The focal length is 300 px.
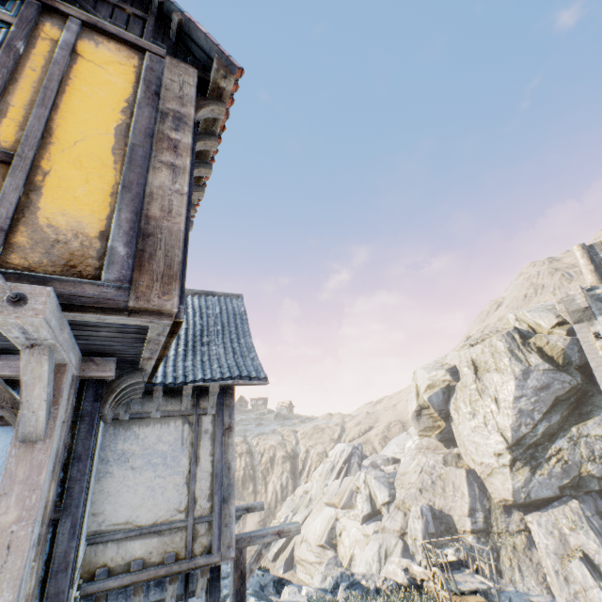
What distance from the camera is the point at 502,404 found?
2688 cm

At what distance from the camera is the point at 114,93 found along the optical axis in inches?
112

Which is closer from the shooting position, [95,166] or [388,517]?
[95,166]

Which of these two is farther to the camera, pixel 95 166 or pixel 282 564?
pixel 282 564

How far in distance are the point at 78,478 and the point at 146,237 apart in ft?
8.62

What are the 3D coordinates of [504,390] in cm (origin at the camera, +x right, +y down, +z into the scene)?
(1835, 810, 2712)

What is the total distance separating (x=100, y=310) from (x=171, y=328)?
66 cm

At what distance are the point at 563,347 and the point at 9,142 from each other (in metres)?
34.8

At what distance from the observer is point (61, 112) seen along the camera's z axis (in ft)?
8.25

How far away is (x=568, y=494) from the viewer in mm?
22922

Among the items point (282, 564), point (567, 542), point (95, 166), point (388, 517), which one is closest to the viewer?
point (95, 166)

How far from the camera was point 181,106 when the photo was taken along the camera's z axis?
318 centimetres

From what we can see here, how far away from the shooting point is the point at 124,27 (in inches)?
130

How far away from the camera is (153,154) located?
279 cm

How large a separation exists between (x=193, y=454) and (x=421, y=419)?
122 ft

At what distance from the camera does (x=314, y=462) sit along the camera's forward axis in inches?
2007

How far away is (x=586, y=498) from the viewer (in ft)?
74.2

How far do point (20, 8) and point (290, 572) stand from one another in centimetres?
4273

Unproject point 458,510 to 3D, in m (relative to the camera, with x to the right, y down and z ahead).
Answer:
(14.08, 18.71, 26.91)

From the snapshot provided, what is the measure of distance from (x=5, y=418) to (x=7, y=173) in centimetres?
241

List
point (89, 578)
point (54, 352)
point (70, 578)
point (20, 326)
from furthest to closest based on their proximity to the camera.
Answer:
point (89, 578) → point (70, 578) → point (54, 352) → point (20, 326)

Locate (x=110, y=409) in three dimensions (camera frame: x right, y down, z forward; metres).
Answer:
(-2.53, 1.44, 3.99)

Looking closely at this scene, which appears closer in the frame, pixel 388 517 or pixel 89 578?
pixel 89 578
